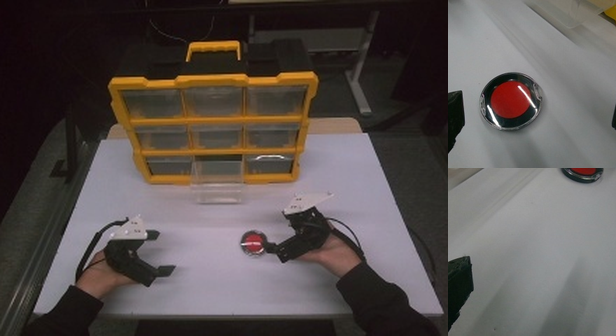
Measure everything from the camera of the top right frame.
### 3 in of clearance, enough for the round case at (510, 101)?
Yes.

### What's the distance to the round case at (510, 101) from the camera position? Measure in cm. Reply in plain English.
Relative to the camera, the round case at (510, 101) sits at a depth of 14.8 cm.

